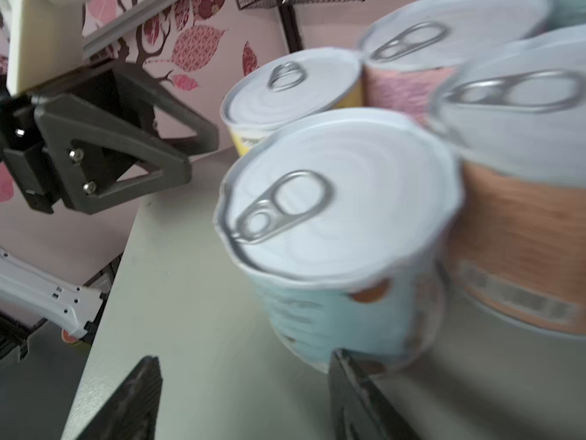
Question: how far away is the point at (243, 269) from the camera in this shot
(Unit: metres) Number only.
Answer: 0.08

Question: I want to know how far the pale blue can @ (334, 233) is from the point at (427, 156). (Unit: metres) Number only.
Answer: 0.04

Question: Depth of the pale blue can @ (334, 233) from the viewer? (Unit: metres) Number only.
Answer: 0.08

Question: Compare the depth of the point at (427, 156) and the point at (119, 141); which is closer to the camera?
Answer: point at (427, 156)

